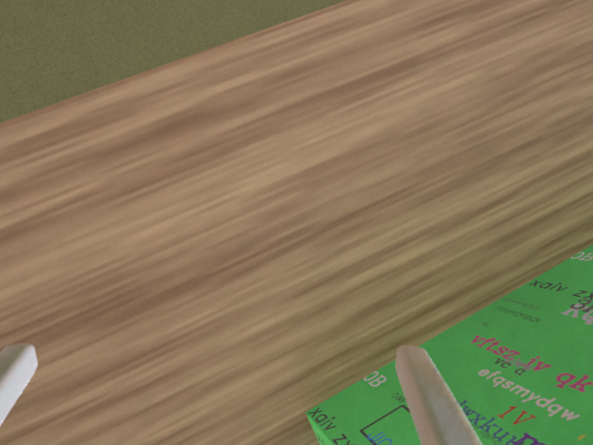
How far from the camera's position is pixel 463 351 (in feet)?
0.62

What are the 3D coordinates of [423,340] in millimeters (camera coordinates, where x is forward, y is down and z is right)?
(205, 45, 48)

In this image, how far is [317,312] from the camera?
18.9 cm

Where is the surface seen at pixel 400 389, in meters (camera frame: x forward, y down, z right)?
(0.181, 0.057, 0.035)

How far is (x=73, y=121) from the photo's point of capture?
0.16 metres

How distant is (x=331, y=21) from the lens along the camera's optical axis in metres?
0.18

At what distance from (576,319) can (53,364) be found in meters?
0.17

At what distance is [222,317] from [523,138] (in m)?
0.14

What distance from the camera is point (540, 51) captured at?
0.700 feet

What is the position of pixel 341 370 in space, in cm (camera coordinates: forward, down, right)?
(19.4, 5.4, 1.6)

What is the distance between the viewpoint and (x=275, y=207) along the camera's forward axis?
0.594 feet

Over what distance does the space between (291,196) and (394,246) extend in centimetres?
4.4

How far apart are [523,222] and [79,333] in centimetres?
17.1

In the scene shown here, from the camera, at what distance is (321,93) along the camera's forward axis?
18.4 cm

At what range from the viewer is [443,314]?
0.678ft

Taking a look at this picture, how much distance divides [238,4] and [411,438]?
0.84m

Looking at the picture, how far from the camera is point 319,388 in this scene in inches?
7.53
